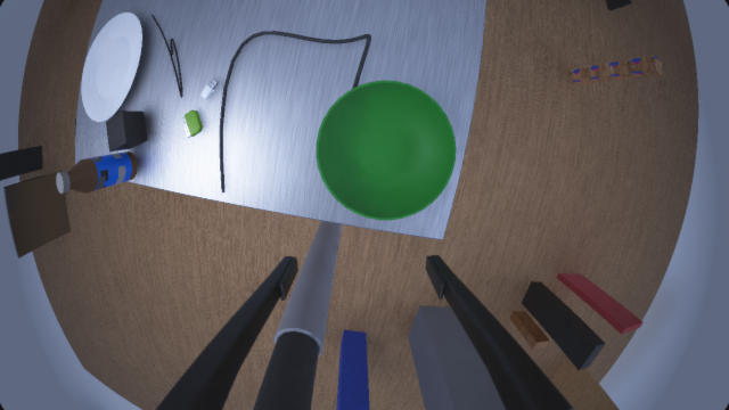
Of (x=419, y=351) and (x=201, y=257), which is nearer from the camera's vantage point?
(x=419, y=351)

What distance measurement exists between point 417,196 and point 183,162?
0.361 meters

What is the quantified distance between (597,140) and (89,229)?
408.6cm

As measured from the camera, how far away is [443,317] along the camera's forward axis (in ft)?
4.584

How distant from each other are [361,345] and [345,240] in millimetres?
670

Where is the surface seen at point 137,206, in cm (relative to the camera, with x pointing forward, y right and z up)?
(128.6, -155.7, -1.2)

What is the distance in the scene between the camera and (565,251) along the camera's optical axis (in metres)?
1.450

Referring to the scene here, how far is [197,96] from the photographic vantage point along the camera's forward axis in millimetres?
311

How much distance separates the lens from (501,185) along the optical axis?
1314mm

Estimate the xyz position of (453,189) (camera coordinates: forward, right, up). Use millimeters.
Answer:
(359, 130, 22)

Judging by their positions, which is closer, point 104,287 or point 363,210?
point 363,210

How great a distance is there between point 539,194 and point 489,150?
1.524ft

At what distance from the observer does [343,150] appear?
1.090ft

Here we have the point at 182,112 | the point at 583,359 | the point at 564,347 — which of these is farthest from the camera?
the point at 564,347

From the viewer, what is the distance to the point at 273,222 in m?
1.336

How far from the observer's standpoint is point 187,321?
5.009ft

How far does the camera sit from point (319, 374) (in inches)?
65.19
